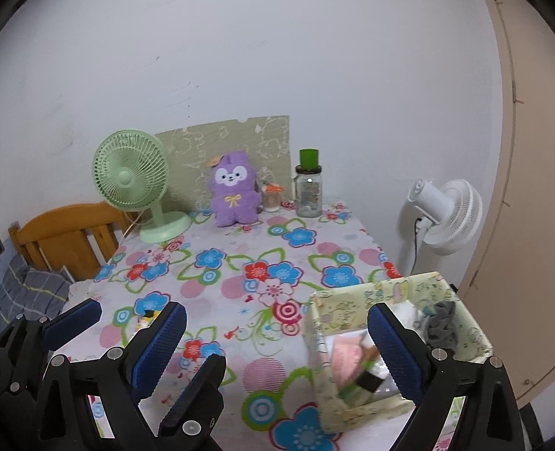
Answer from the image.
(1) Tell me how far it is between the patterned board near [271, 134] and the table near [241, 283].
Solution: The 3D distance between the patterned board near [271, 134] and the table near [241, 283] comes to 47.2 cm.
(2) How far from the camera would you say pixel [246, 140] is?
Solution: Pixel [246, 140] sits 68.1 cm from the camera.
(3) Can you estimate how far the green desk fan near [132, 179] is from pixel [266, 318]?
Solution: Measured in 3D, the distance from pixel [266, 318] to the green desk fan near [132, 179] is 43.3 cm.
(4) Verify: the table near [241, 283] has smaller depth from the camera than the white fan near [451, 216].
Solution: Yes.
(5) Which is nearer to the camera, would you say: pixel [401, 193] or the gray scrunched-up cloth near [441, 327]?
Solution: Of pixel [401, 193] and the gray scrunched-up cloth near [441, 327], the shallower in depth is the gray scrunched-up cloth near [441, 327].
